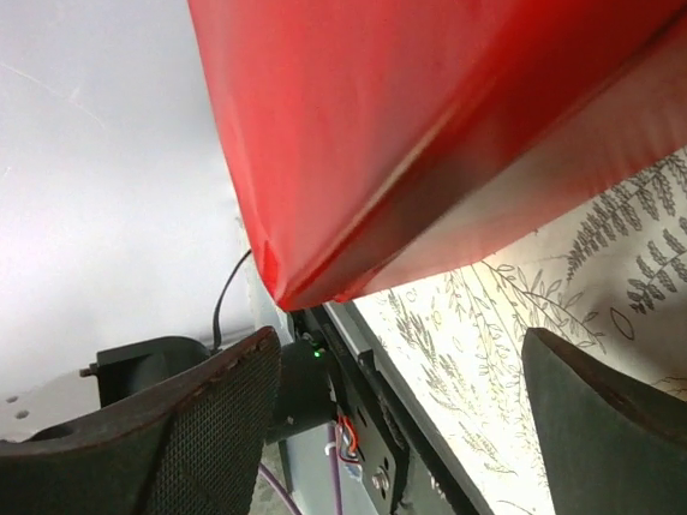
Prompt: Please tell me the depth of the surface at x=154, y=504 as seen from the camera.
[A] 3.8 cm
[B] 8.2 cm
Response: [B] 8.2 cm

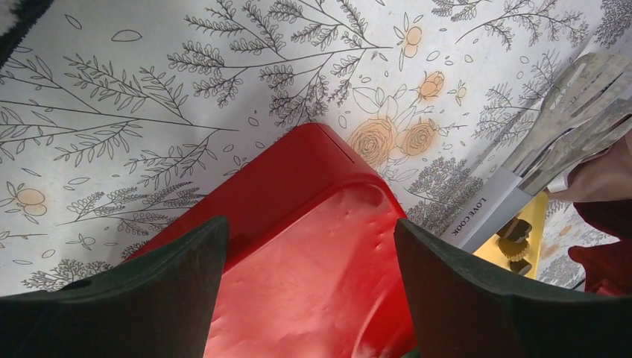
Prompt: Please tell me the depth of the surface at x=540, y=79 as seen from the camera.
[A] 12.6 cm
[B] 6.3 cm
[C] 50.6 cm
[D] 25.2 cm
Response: [D] 25.2 cm

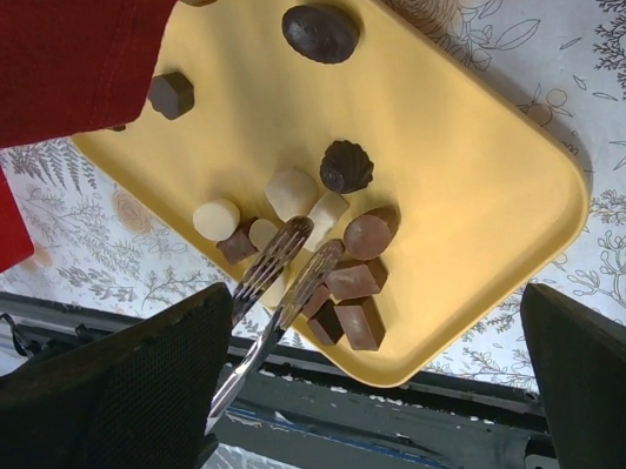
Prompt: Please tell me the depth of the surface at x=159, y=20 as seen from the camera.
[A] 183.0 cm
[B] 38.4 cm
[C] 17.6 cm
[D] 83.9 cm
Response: [C] 17.6 cm

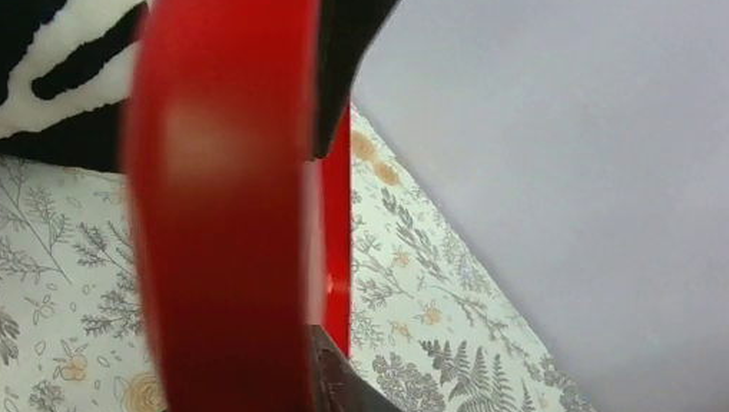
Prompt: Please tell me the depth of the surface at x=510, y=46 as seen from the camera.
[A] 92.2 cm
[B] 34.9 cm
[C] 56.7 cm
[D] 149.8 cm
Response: [C] 56.7 cm

